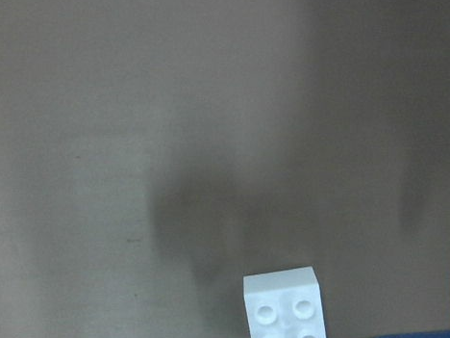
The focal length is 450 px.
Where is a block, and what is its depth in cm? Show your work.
Pixel: (282, 299)
Opposite edges: (248, 319), (321, 308)
Size in the image = √((321 − 248)² + (319 − 308)²) = 74 px
Real size ≈ 3.1 cm
Depth = focal length × real size / size in the image = 450 × 3.1 / 74 = 18.9 cm
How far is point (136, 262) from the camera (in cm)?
20.2
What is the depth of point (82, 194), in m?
0.194
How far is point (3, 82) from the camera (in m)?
0.183
